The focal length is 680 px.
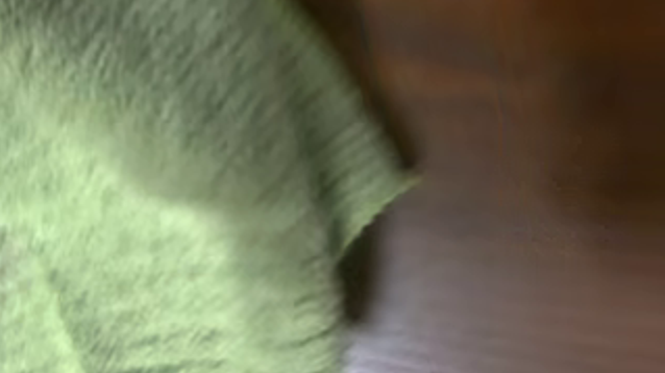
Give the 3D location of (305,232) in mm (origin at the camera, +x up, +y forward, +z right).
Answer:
(-9, 127, -5)

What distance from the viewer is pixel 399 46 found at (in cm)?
13.1

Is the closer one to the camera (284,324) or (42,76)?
(42,76)

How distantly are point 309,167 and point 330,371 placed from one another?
1.66 inches

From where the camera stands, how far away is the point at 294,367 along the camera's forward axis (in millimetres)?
135

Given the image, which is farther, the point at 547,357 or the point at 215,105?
the point at 547,357

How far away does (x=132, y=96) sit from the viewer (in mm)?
111

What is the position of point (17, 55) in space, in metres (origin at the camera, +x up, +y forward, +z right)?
(0.022, 0.105, -0.051)

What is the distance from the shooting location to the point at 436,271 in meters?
0.14

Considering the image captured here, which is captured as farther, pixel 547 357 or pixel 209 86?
pixel 547 357

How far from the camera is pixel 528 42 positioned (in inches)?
4.96

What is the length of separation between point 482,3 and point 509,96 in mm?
17

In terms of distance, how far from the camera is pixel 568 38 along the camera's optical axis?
12.4 cm

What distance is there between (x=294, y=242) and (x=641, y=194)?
6.0cm

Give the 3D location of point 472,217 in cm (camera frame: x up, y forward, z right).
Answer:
(-0.6, 13.4, 2.6)

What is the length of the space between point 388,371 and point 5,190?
0.09 metres

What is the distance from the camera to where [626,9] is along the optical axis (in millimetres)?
122

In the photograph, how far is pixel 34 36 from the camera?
10.4cm

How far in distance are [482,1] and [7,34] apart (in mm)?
81

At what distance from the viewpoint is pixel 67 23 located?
106 mm
